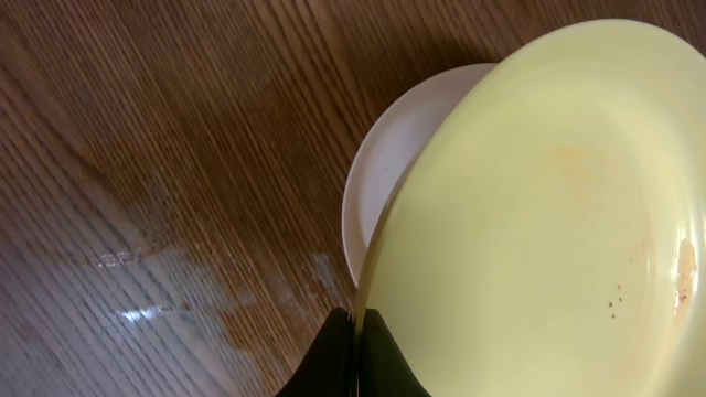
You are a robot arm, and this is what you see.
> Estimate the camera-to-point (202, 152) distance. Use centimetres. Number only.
21.6
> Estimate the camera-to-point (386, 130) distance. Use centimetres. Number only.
22.1
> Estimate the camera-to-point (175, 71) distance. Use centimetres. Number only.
21.0
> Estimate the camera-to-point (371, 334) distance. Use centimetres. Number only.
7.6
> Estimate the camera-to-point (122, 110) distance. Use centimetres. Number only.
20.9
